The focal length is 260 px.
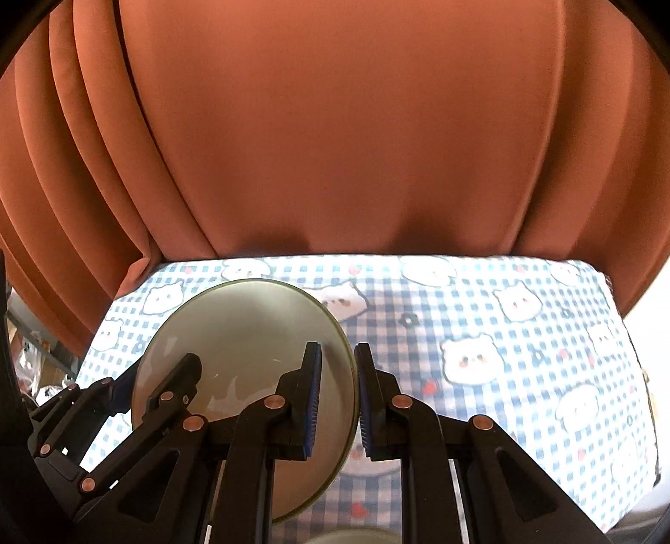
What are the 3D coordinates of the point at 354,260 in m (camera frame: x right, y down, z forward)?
(0.034, -0.021, 0.477)

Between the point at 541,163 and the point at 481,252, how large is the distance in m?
0.22

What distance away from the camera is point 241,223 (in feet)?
1.46

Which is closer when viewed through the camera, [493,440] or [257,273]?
[493,440]

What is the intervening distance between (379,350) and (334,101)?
1.110 feet

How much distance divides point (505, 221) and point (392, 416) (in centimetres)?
45.3

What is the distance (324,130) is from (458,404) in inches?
15.79

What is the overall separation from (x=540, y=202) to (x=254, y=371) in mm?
533

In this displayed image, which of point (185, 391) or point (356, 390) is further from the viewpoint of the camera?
point (185, 391)

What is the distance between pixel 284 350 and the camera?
13.7cm

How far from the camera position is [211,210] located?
16.51 inches

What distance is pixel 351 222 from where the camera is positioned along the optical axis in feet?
1.43

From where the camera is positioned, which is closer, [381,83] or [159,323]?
[381,83]

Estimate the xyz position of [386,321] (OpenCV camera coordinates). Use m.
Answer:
(0.077, 0.074, 0.388)

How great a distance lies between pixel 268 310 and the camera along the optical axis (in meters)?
0.14

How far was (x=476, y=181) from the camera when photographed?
1.147 feet

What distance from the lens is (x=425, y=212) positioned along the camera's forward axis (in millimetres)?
408

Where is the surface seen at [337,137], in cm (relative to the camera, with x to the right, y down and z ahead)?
(0.3, -18.2, 32.3)

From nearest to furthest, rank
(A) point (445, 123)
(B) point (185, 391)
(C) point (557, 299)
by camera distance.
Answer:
1. (B) point (185, 391)
2. (A) point (445, 123)
3. (C) point (557, 299)

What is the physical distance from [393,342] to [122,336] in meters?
0.50

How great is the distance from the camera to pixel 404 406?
73mm

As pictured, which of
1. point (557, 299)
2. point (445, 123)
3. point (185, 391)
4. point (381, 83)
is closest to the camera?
point (185, 391)

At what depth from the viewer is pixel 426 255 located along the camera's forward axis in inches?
18.61
